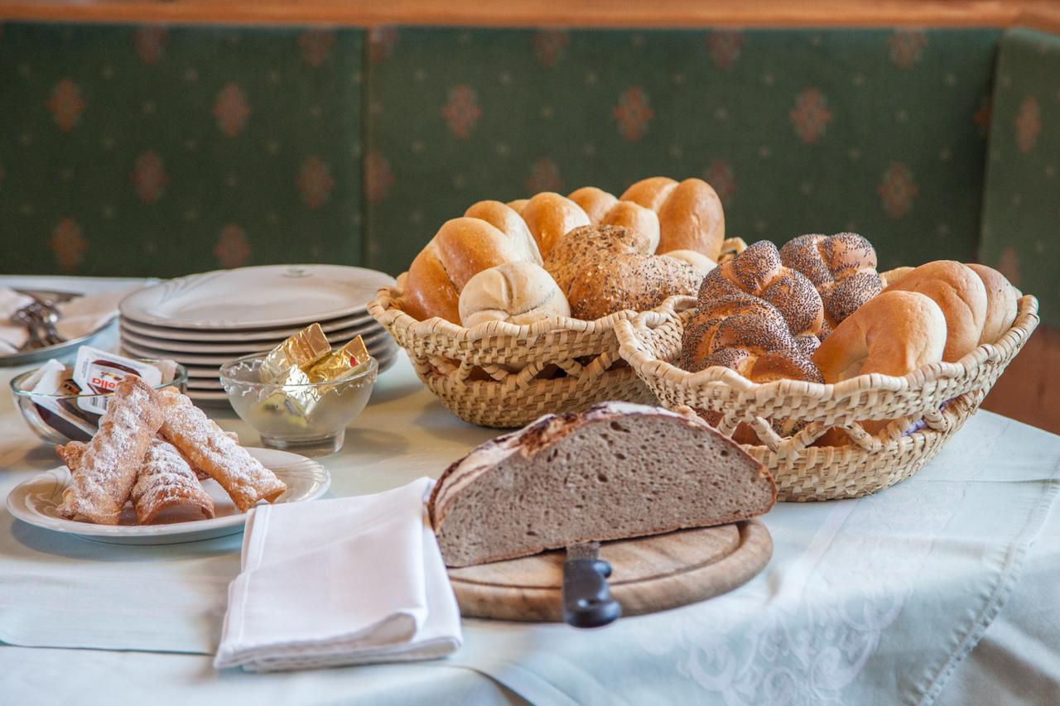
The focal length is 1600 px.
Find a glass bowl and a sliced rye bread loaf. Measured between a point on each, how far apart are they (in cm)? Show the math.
Glass bowl: pixel (68, 407), depth: about 120.9 cm
Sliced rye bread loaf: pixel (591, 484), depth: about 99.3 cm
Difference in the image plane: about 39.0 cm
Depth difference = 120.9 - 99.3 = 21.6 cm
Straight-line distance = sqrt(difference in the image plane^2 + depth difference^2) = sqrt(39.0^2 + 21.6^2) = 44.6 cm
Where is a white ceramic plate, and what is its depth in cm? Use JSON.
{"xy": [224, 525], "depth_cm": 103.1}
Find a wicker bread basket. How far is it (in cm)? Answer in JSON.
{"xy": [825, 407], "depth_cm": 103.0}
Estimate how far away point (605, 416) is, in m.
0.988
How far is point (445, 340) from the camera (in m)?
1.219
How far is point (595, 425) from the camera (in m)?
0.987
